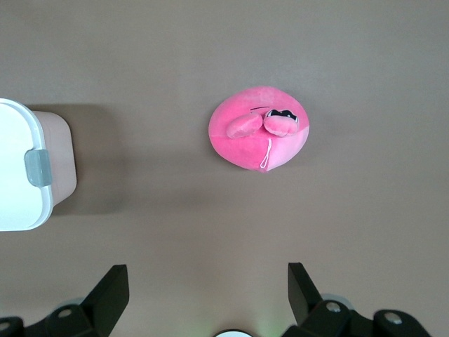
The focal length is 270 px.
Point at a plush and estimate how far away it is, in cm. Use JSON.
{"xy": [259, 126], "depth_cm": 43.5}
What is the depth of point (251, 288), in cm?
68.4
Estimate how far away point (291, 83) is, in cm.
57.9
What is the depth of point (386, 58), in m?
0.56
